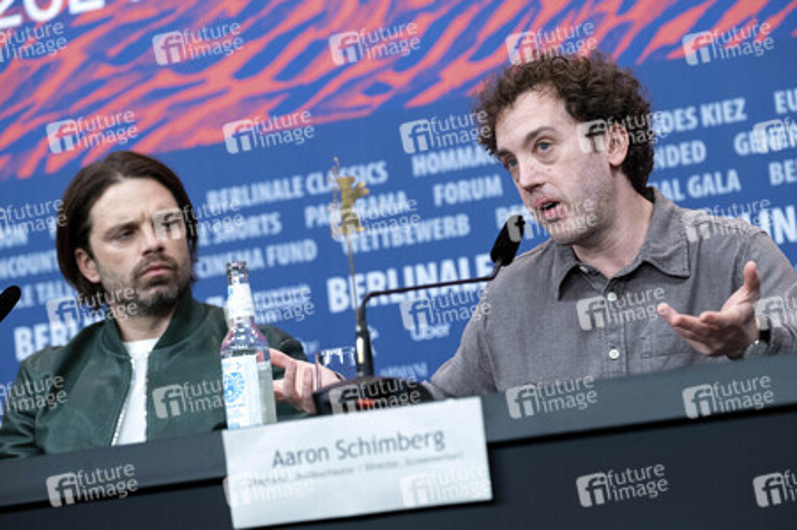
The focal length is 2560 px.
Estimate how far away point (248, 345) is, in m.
3.170
